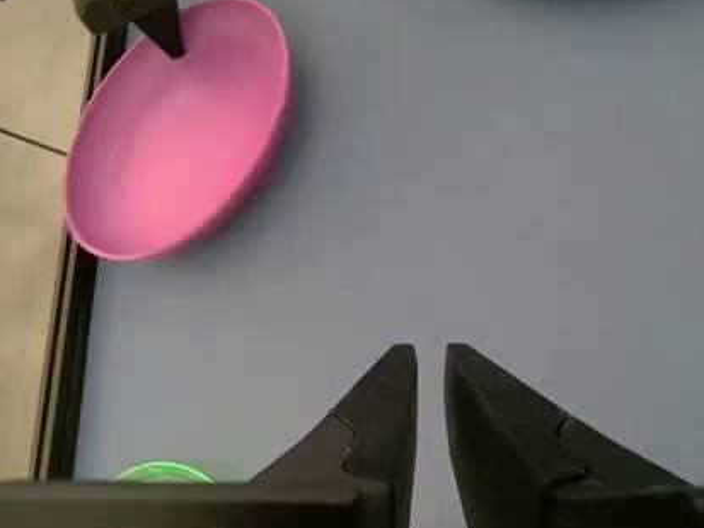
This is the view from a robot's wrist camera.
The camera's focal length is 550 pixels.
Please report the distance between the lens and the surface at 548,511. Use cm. 5.8 centimetres.
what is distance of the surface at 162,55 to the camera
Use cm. 42.4 centimetres.
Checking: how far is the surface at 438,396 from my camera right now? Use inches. 10.0 inches.
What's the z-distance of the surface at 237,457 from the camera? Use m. 0.302 metres.
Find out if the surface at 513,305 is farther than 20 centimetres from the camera Yep.
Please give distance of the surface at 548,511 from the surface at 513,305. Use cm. 19.7 centimetres.
